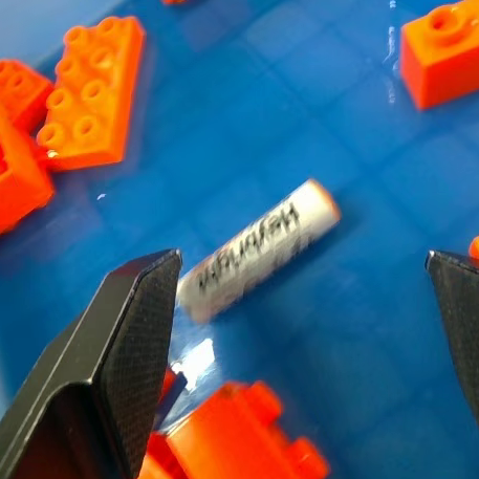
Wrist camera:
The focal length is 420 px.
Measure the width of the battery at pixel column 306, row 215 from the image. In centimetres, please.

about 1.4 cm

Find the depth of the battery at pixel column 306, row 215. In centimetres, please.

about 11.0 cm

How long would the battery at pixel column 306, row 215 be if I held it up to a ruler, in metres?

about 0.050 m

